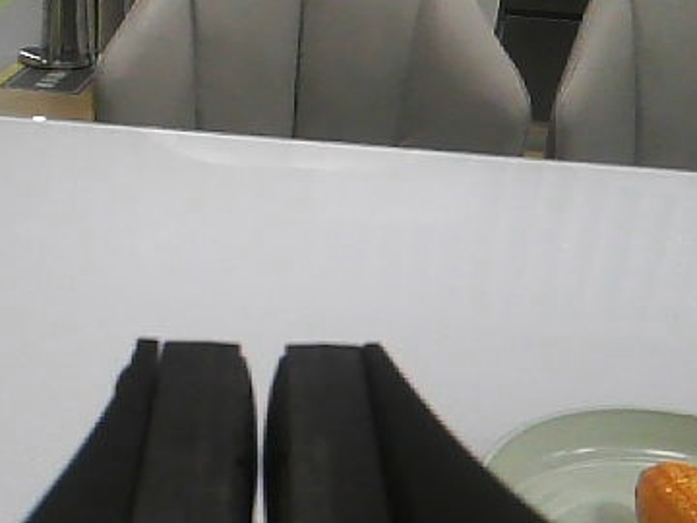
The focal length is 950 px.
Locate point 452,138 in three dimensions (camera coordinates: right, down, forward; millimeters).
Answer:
(117, -140, 1084)

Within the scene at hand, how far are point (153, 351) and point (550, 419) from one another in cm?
34.7

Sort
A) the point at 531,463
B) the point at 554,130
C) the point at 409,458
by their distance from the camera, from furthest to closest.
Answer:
the point at 554,130 > the point at 531,463 > the point at 409,458

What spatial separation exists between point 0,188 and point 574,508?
47.0 centimetres

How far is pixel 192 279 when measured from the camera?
0.59 meters

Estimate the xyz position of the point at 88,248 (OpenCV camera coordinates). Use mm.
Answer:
(-171, -8, 612)

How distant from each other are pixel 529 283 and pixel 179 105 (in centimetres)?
55.1

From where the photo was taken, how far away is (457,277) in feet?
2.08

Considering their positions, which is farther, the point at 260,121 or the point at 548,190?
the point at 260,121

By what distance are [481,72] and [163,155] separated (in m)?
0.43

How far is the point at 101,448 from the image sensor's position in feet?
0.30

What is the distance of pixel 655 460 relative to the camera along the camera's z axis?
447mm

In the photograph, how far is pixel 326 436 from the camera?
0.10 m

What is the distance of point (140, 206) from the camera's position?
685 millimetres

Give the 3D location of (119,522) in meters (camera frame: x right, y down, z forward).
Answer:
(-0.019, 0.021, 0.079)

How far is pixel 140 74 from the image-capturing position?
1.00 metres

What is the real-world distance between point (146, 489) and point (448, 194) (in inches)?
27.55

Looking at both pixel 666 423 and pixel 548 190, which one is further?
pixel 548 190

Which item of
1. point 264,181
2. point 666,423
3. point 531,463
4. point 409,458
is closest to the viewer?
point 409,458

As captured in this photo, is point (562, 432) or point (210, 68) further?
point (210, 68)

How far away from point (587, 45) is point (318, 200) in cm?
52.1

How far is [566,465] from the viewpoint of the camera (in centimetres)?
43.0

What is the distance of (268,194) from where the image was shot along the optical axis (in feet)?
2.40
